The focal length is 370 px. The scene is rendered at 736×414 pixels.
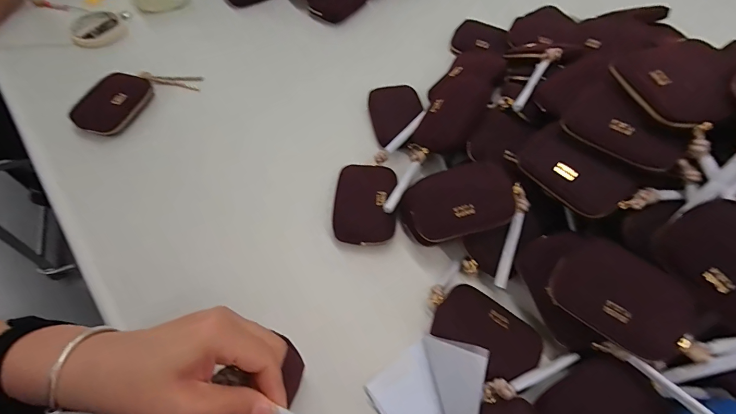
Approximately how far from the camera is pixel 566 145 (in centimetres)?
40.8

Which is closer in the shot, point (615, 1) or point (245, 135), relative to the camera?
point (245, 135)

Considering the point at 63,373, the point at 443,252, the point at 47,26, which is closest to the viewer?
the point at 63,373

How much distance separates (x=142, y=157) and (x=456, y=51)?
59.6cm

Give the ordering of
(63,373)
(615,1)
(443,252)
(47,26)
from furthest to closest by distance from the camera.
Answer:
(615,1) → (47,26) → (443,252) → (63,373)

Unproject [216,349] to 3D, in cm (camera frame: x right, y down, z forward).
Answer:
(-9.3, 8.7, 22.5)

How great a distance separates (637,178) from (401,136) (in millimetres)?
291

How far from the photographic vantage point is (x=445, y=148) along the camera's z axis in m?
0.51

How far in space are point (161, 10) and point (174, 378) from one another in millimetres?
788

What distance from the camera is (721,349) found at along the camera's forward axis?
0.34 metres

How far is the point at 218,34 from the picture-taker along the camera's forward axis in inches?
30.55

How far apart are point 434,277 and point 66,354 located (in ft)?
1.20

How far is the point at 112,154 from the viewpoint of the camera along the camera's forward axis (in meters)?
0.61

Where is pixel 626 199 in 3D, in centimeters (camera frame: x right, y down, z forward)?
(26.9, -0.7, 38.1)

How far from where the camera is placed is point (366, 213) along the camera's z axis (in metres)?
0.47

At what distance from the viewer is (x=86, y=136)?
0.56 m

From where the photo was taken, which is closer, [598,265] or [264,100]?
[598,265]

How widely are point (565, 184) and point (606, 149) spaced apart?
5.3 cm

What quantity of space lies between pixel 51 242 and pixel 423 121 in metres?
1.24

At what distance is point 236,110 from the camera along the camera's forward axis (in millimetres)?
734

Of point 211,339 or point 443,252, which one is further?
point 443,252

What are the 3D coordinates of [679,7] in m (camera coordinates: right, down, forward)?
(0.758, -0.485, 0.892)

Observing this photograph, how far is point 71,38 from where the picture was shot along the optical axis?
2.118ft
